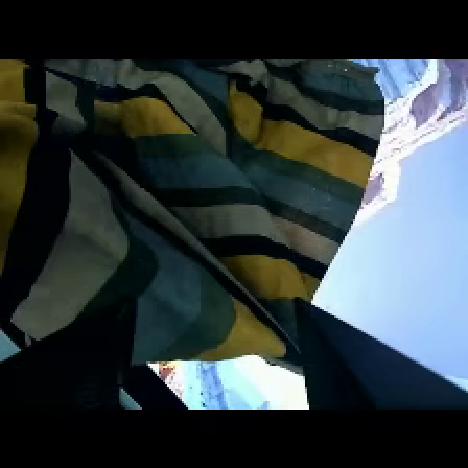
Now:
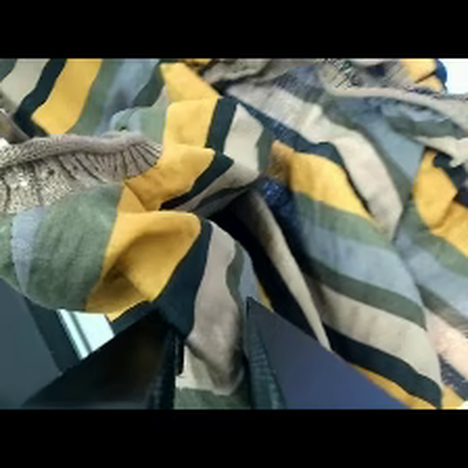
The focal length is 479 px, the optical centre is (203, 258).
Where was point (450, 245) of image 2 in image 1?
[272, 154]
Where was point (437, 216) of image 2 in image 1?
[255, 133]
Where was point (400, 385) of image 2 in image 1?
[264, 254]
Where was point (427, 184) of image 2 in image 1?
[239, 108]
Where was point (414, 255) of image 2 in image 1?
[249, 170]
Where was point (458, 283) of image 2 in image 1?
[287, 182]
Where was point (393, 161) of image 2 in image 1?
[209, 95]
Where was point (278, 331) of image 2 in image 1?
on the gripper
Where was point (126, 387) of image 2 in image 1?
on the gripper
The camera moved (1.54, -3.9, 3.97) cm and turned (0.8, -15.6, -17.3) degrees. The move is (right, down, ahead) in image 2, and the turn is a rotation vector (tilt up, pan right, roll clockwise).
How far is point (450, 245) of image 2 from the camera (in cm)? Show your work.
Same point in image 1: (272, 154)
Lens distortion: small
Corrected for the turn = (272, 154) rotated by (-0.8, 15.6, 17.3) degrees = (442, 200)
Disparity in y = 200 - 245 = -45 px
Pixels from centre = 200 - 258 = -58 px
Depth = (focal length * move down - pixels from centre * move ahead) / disparity = (479 * (-3.9) - (-58) * 3.97) / (-45) = (-1868.1 - (-230.26)) / (-45) = -1637.84 / (-45) = 36.4 cm
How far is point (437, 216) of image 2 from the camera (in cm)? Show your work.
Same point in image 1: (255, 133)
Lens distortion: small
Corrected for the turn = (255, 133) rotated by (-0.8, 15.6, 17.3) degrees = (430, 174)
Disparity in y = 174 - 216 = -42 px
Pixels from centre = 174 - 258 = -84 px
Depth = (focal length * move down - pixels from centre * move ahead) / disparity = (479 * (-3.9) - (-84) * 3.97) / (-42) = (-1868.1 - (-333.48)) / (-42) = -1534.62 / (-42) = 36.5 cm
